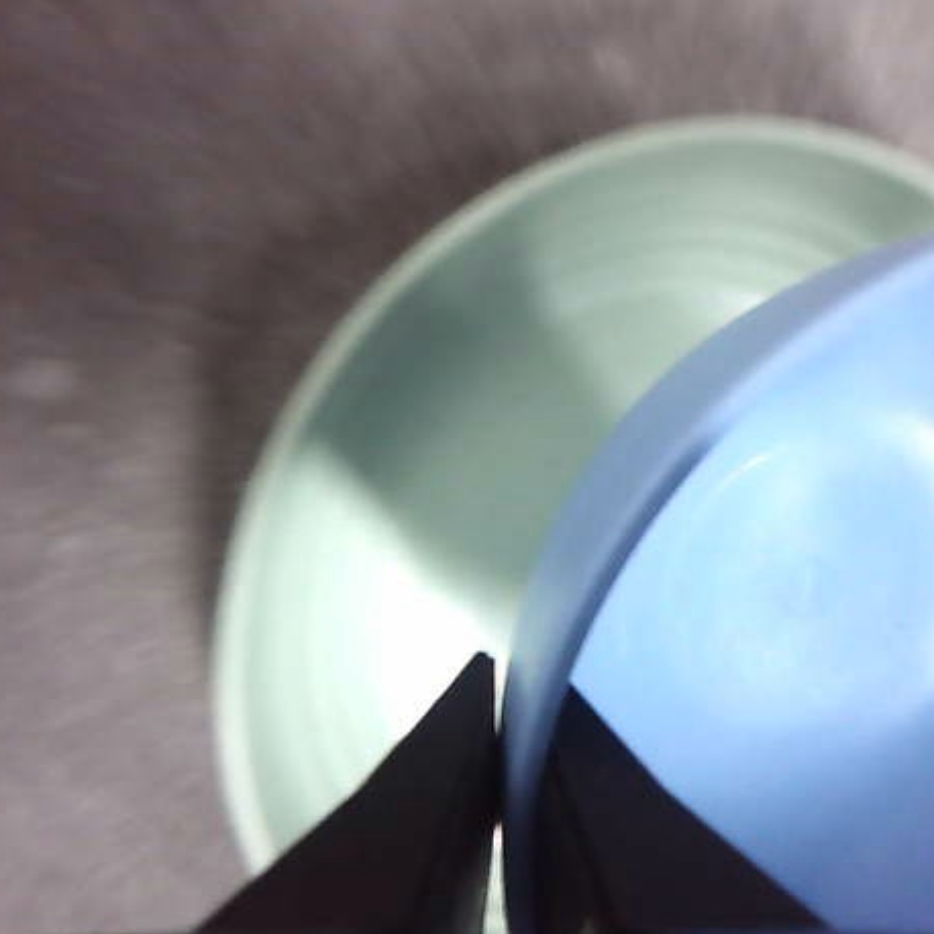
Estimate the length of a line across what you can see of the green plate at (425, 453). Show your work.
Real size ≈ 15.2 cm
Edge pixels: (214, 675), (813, 124)
Size in the image = √((813 − 214)² + (675 − 124)²) = 814 px
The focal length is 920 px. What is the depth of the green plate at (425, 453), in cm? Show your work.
Depth = focal length × real size ÷ size in the image = 920 × 15.2 ÷ 814 = 17.2 cm
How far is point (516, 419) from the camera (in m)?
0.188
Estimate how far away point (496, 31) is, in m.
0.184
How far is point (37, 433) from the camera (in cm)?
16.9
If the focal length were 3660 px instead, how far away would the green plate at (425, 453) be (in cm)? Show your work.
Depth = focal length × real size ÷ size in the image = 3660 × 15.2 ÷ 814 = 68.3 cm
